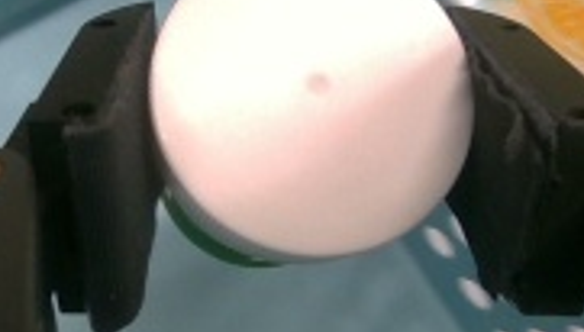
Q1. Check whether the distance from the camera to the point at x=214, y=53 exceeds 5cm.
A1. yes

Q2. Give me the range from the camera to the small white bottle at x=308, y=98.
A2. 7.7cm

Q3. what depth is the point at x=430, y=220 at
A3. 17.6cm

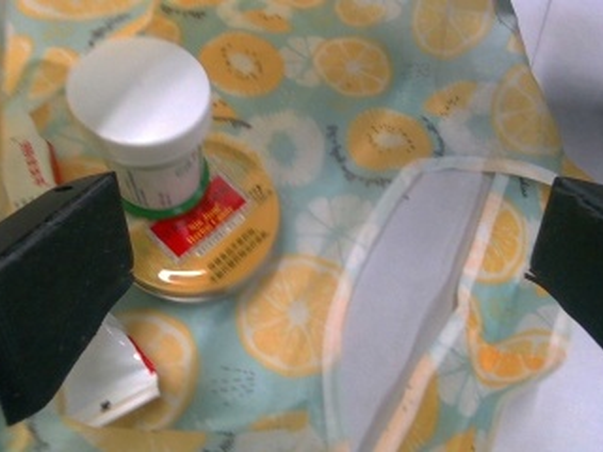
Q4. Check whether the distance from the camera to the crumpled white wrapper at x=112, y=371 exceeds 30cm.
A4. no

Q5. Give me the range from the camera to the bottle at x=151, y=121.
A5. 11.9cm

Q6. what depth is the point at x=494, y=172 at
A6. 22.6cm

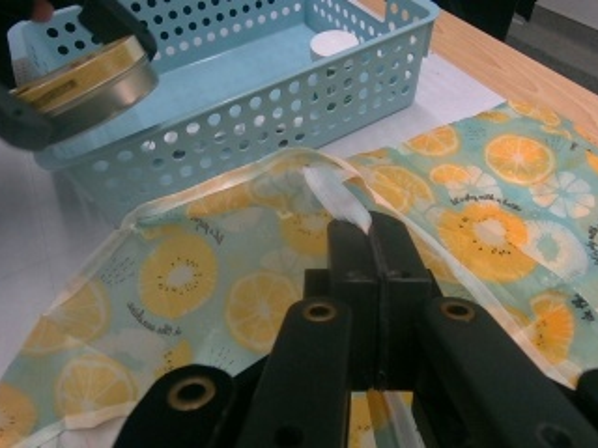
Q7. Check whether the distance from the camera to the point at x=413, y=83 exceeds 60cm.
A7. no

Q8. Give me the range from the camera to the tin at x=90, y=79.
A8. 17.3cm

Q9. what depth is the basket at x=238, y=103 at
A9. 26.3cm

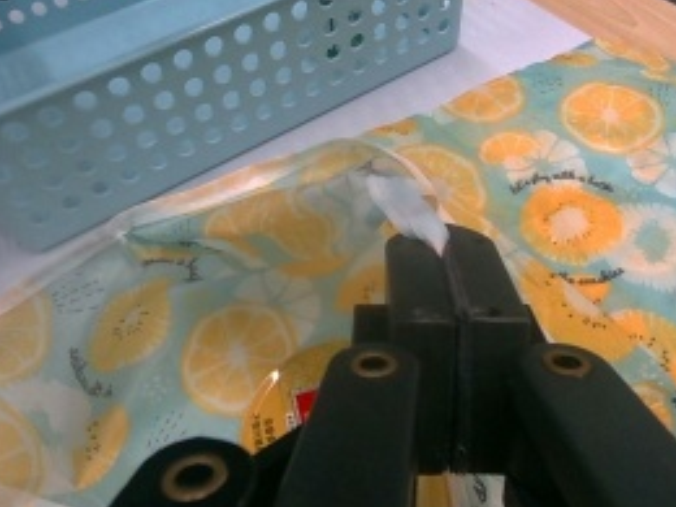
Q10. Check whether the distance from the camera to the orange-patterned teal fabric bag at x=666, y=209 exceeds 53cm.
A10. no

Q11. Give me the range from the camera to the point at x=100, y=383.
A11. 22.7cm

Q12. what depth is the point at x=133, y=378 at
A12. 22.9cm

